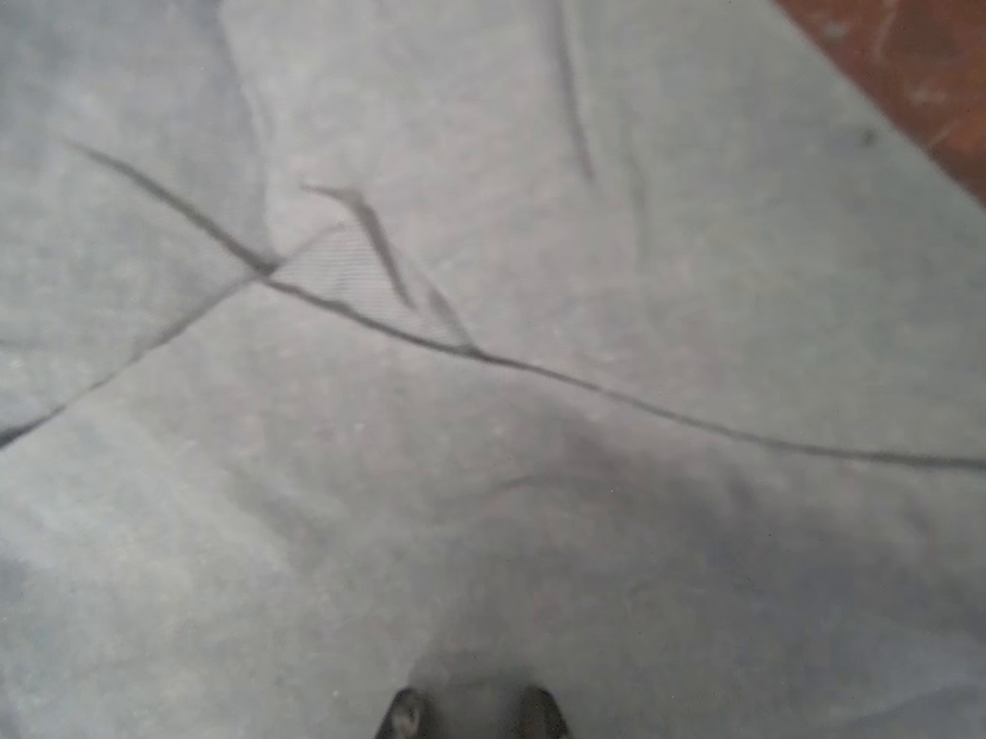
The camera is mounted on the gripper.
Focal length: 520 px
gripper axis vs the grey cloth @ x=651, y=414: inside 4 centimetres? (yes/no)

no

